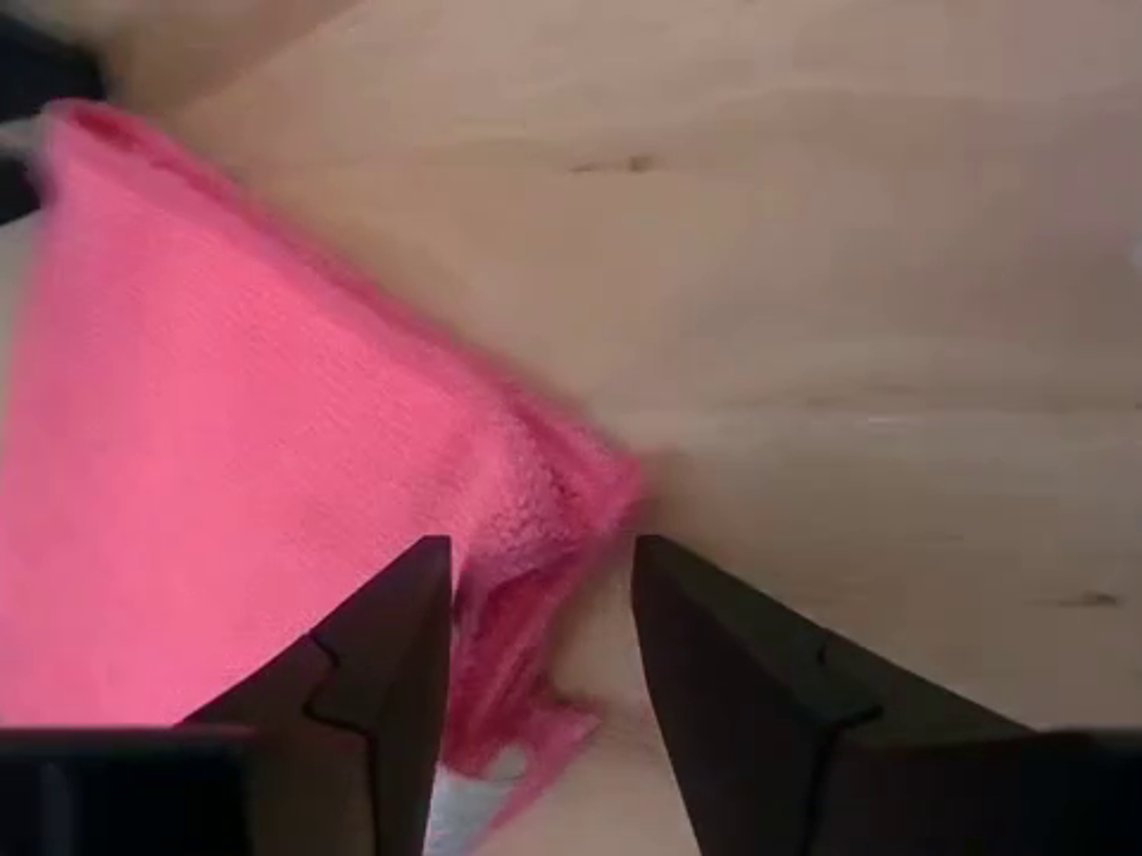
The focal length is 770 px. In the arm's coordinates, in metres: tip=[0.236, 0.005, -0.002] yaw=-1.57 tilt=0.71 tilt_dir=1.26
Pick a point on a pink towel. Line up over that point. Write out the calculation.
Pink towel: pixel (258, 429)
Going straight down, the gripper lands at: (588, 550)
Offset right in the picture ≈ -0.074 m
Offset up in the picture ≈ 0.011 m
Picture right, in the arm's axes = (cos(yaw), sin(yaw)) = (cos(-1.57), sin(-1.57)) = (0.001, -1.000)
Picture up, in the arm's axes = (-sin(yaw), cos(yaw)) = (1.000, 0.001)
Move = offset right · picture right + offset up · picture up = -0.074 · (0.001, -1.000) + 0.011 · (1.000, 0.001) = (0.011, 0.074) m
New position = tip + move = (0.236, 0.005) + (0.011, 0.074) = (0.247, 0.079) m
Distance to move = √(0.011² + 0.074²) = 0.075 m
Lined up before moving (within 0.02 m)? 0.075 ≥ 0.02, so no
